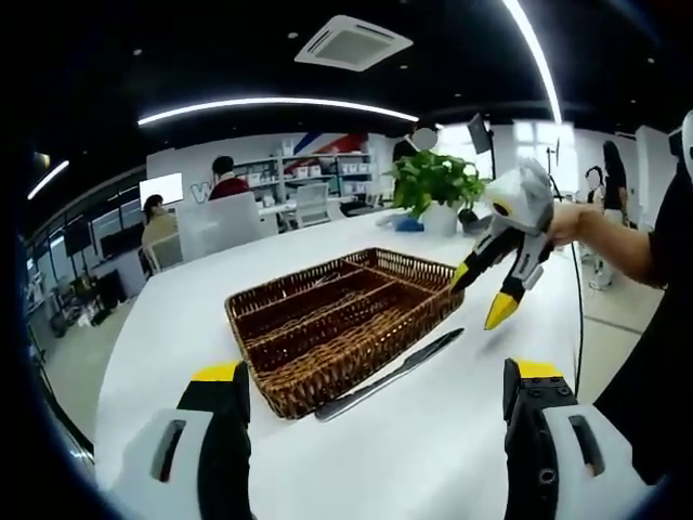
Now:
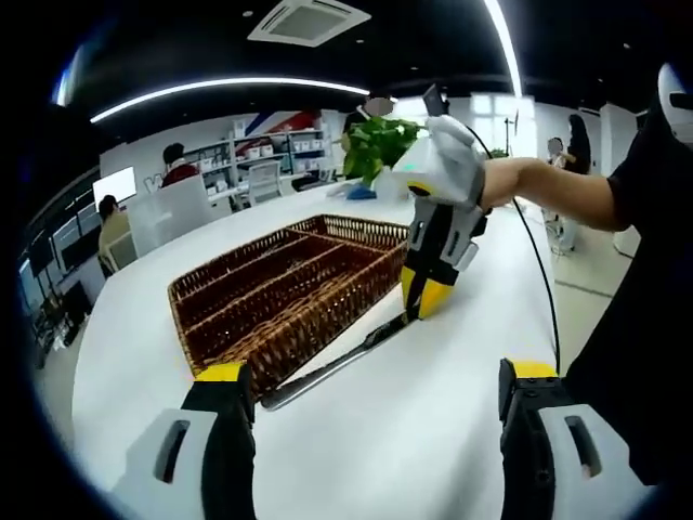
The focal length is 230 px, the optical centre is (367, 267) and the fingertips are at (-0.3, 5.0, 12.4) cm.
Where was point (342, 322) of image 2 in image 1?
[392, 352]
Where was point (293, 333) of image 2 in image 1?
[352, 359]
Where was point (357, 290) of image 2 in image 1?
[407, 325]
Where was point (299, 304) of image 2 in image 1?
[353, 333]
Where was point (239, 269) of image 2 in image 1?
[296, 294]
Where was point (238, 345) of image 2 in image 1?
[294, 363]
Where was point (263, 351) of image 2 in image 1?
[324, 372]
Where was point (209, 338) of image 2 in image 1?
[268, 354]
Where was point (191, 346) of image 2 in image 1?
[252, 360]
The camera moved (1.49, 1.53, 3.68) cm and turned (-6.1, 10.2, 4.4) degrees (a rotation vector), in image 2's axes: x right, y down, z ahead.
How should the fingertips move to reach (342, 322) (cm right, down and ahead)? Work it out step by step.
Match in image 1: (392, 352)
Lens distortion: too large to triangulate
Estimated depth ≈ 23.8 cm
Right of the camera ≈ -2.6 cm
Down from the camera ≈ 5.9 cm
From the fingertips = (right, down, depth) − fingertips = (-2.6, 5.9, 23.8) − (-0.3, 5.0, 12.4) = (-2.3, 0.9, 11.4) cm
Would closing now pinch that exact spot? no
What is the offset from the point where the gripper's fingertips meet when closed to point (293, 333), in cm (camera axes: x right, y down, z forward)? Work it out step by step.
Match in image 1: (352, 359)
Lens distortion: too large to triangulate
Estimated depth ≈ 18.6 cm
Right of the camera ≈ -6.3 cm
Down from the camera ≈ 5.7 cm
From the fingertips = (right, down, depth) − fingertips = (-6.3, 5.7, 18.6) − (-0.3, 5.0, 12.4) = (-6.0, 0.7, 6.2) cm
Would closing now pinch that exact spot? no
